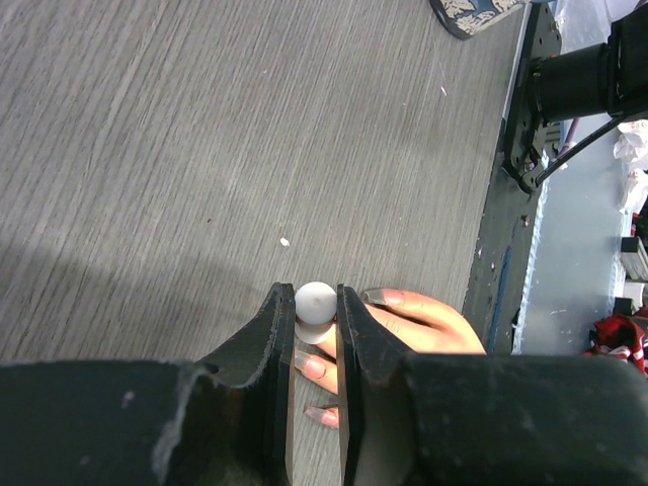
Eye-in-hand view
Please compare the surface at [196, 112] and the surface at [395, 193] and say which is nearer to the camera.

surface at [196, 112]

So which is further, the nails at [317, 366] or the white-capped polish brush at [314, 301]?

nails

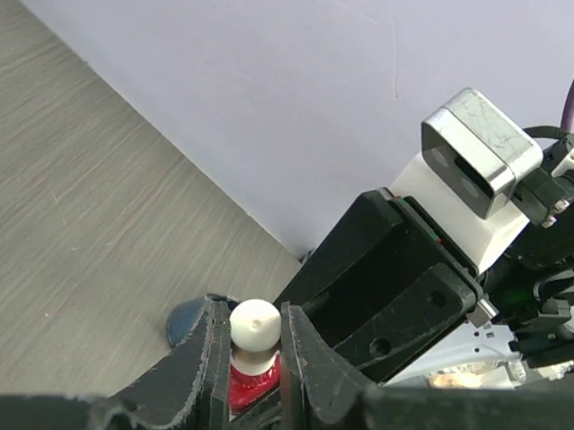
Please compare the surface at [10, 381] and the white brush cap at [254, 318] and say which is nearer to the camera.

white brush cap at [254, 318]

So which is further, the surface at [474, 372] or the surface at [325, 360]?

surface at [474, 372]

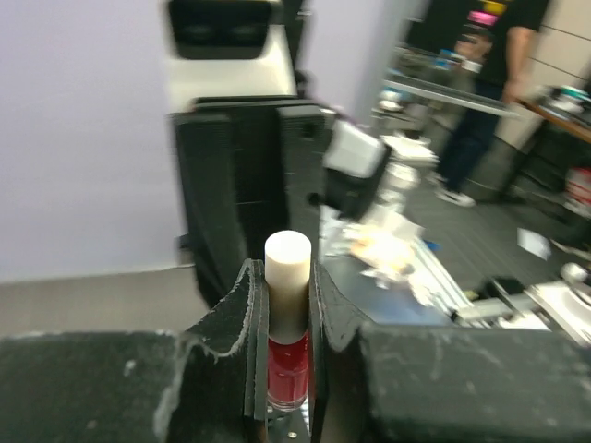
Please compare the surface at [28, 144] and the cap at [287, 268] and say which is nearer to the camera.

cap at [287, 268]

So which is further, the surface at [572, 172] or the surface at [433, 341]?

surface at [572, 172]

